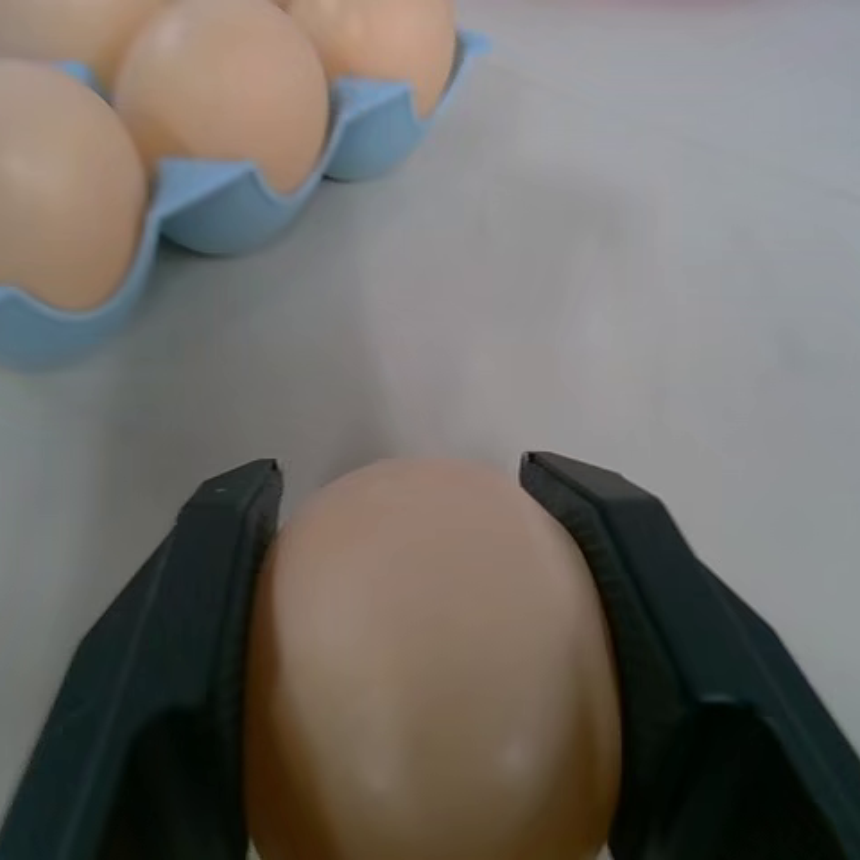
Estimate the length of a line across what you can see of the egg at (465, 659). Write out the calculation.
Physical size: about 3.3 cm
Edges: (253, 659), (611, 659)
Apparent size = 611 - 253 = 358 px
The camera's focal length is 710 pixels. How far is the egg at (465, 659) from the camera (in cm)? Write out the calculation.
Distance = focal length * physical size / apparent size = 710 * 3.3 / 358 = 6.5 cm
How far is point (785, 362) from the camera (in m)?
0.144
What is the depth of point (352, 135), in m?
0.151
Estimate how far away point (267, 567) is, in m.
0.074
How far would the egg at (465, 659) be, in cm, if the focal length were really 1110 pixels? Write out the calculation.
Distance = focal length * physical size / apparent size = 1110 * 3.3 / 358 = 10.2 cm
